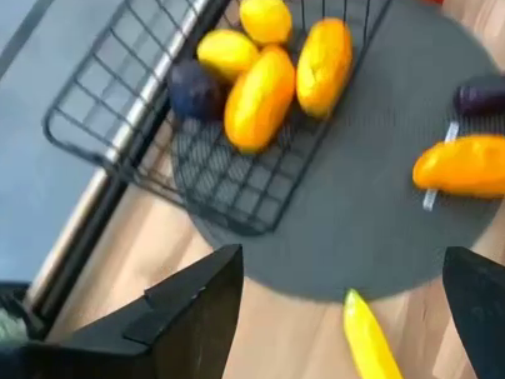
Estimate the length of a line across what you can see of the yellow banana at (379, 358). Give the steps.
True span ≈ 3.5 cm
Opposite edges: (357, 371), (392, 351)
Span in the image = √((392 − 357)² + (371 − 351)²) = 40 px
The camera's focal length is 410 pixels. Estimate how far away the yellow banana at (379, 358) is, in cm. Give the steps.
Depth = focal length × true span ÷ span in the image = 410 × 3.5 ÷ 40 = 35.9 cm
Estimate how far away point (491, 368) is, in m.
0.09
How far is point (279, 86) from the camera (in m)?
0.41
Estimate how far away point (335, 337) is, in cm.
38.0
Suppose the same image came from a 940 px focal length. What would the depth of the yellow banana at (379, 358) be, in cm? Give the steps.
Depth = focal length × true span ÷ span in the image = 940 × 3.5 ÷ 40 = 82.2 cm
